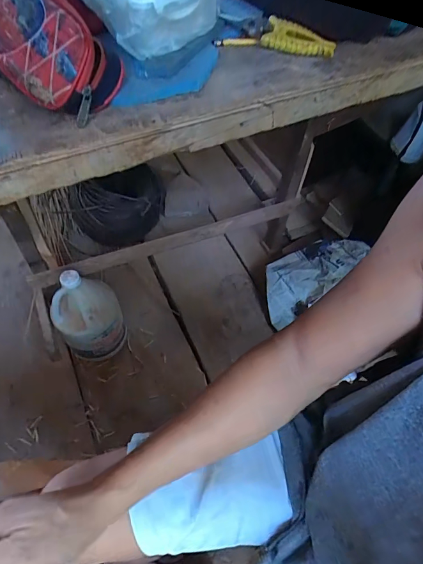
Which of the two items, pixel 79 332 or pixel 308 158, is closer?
pixel 79 332

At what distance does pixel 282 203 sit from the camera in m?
0.994

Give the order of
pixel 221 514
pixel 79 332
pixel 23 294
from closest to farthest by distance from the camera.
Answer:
pixel 221 514 → pixel 79 332 → pixel 23 294

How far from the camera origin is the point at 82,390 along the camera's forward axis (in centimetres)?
89.1

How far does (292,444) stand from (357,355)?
5.62 inches

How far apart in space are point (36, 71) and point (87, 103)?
6.0cm

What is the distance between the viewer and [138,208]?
1.095 meters

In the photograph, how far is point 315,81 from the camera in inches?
18.35

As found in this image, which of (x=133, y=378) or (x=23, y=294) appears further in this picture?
(x=23, y=294)

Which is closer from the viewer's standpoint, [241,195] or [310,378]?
[310,378]

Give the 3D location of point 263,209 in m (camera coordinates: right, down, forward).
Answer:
(0.143, -0.199, 0.975)

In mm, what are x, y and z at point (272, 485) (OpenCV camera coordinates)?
(65, 216, 379)

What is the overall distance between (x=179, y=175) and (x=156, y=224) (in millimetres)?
176

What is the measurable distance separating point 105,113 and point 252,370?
12.83 inches

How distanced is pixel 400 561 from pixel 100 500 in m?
0.240

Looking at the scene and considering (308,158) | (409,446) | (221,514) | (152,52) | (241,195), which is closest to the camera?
(409,446)

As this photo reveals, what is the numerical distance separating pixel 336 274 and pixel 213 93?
0.706m

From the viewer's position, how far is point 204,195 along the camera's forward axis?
1.256 meters

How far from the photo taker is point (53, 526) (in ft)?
0.910

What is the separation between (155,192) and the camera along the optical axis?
1129 millimetres

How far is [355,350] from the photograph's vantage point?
32.0cm

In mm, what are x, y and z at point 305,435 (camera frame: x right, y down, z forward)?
(106, 173, 401)

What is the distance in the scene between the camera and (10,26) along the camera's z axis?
376 millimetres
